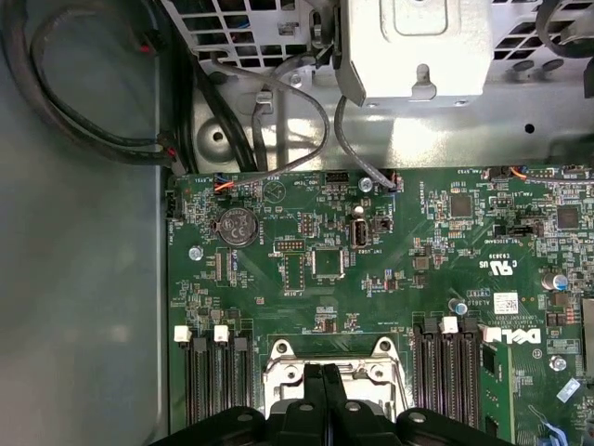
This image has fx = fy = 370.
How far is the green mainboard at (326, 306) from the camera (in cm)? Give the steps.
Actual span ≈ 22.4 cm
Edges: (169, 306), (580, 306)
Span in the image = 580 - 169 = 411 px
Distance = focal length × actual span / span in the image = 370 × 22.4 / 411 = 20.2 cm
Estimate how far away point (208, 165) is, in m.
0.222
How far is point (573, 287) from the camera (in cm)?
19.8
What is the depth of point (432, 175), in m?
0.202
